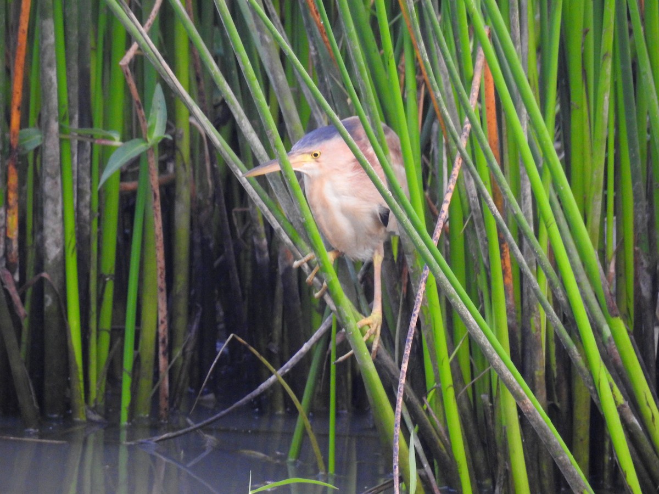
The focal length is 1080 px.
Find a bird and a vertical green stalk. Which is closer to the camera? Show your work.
Bird: at (347, 200), depth ≈ 84.3 cm
Vertical green stalk: at (110, 201), depth ≈ 94.1 cm
Depths: 84.3 < 94.1
Closer: bird
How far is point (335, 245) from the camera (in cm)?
85.3
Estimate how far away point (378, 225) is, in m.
0.851
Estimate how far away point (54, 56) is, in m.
0.877
